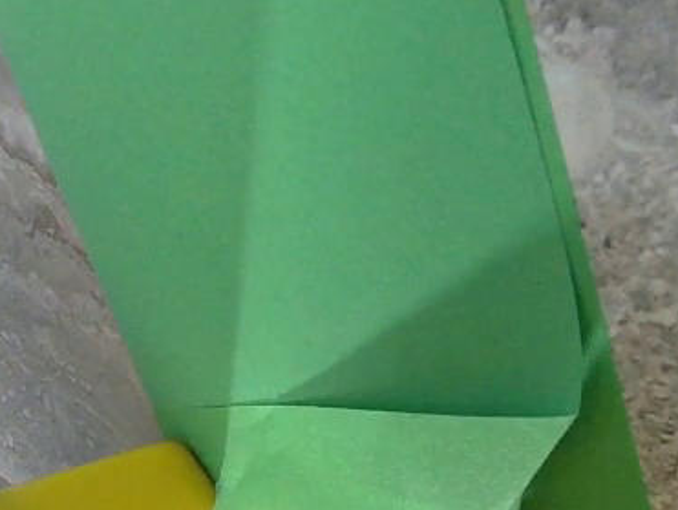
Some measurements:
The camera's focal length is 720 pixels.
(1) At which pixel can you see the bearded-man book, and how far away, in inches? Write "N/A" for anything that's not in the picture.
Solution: N/A
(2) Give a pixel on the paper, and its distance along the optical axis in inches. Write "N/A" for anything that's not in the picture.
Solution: 333,181, 3.6 inches
